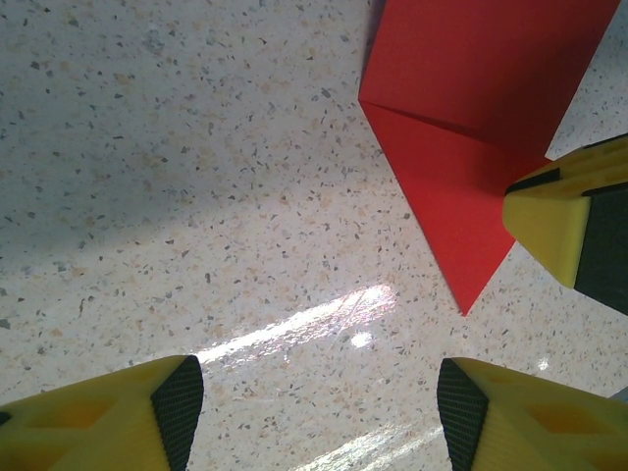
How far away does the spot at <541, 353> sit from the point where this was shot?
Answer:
0.260 m
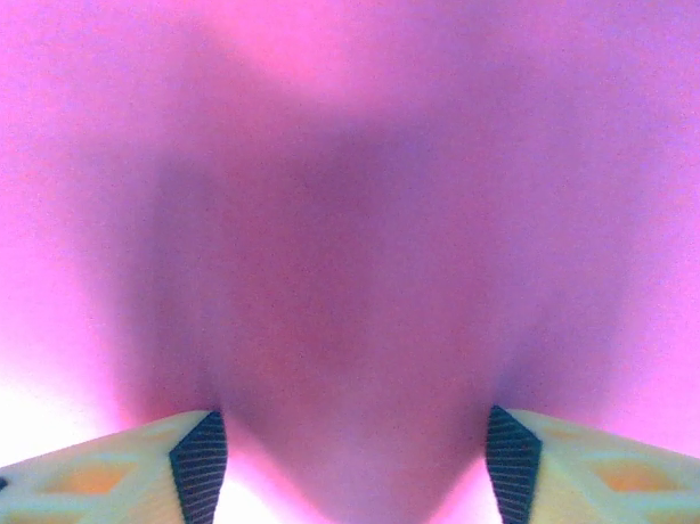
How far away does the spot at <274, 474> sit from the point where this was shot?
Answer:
0.097 m
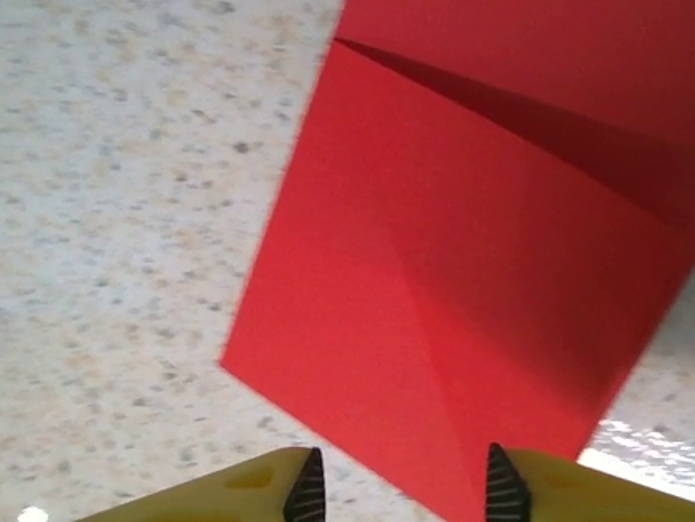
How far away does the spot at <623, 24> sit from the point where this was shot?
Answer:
0.121 m
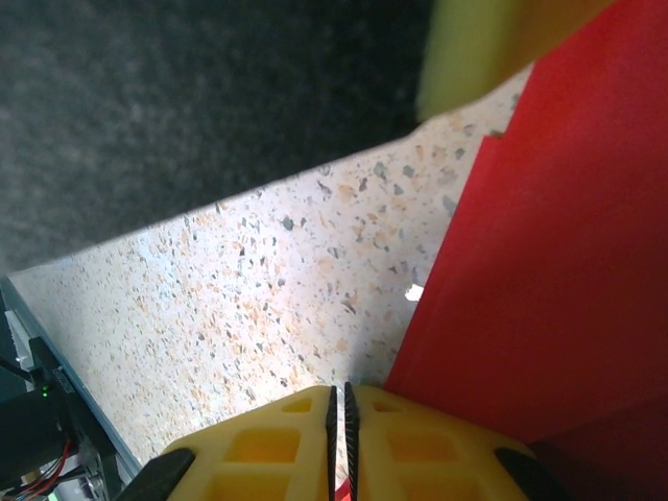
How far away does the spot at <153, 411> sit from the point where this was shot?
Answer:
0.207 m
